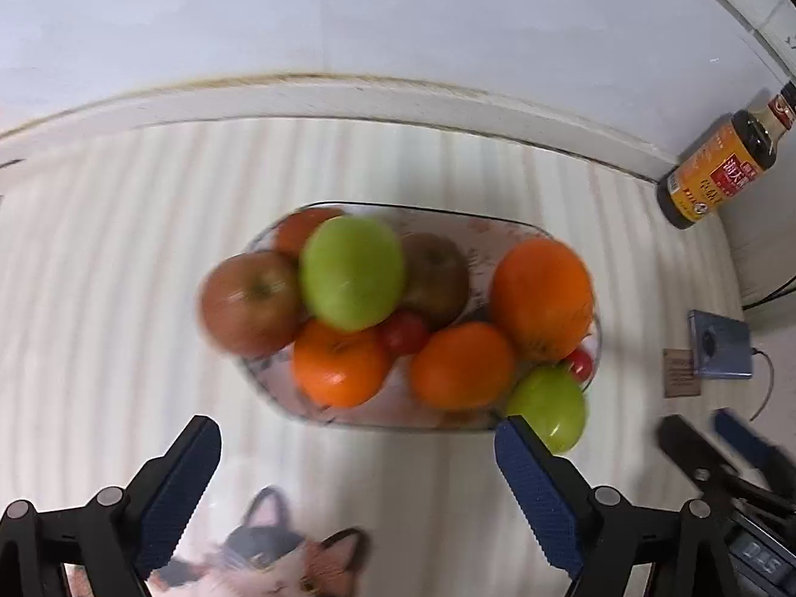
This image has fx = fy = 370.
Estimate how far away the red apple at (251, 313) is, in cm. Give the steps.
Physical size ≈ 5.9 cm
Edge pixels: (241, 254), (259, 357)
Size in the image = √((259 − 241)² + (357 − 254)²) = 105 px
Distance from the camera = focal length × physical size / size in the image = 370 × 5.9 / 105 = 20.8 cm
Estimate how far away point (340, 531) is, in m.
0.235
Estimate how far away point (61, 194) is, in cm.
30.0
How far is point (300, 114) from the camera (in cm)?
31.8
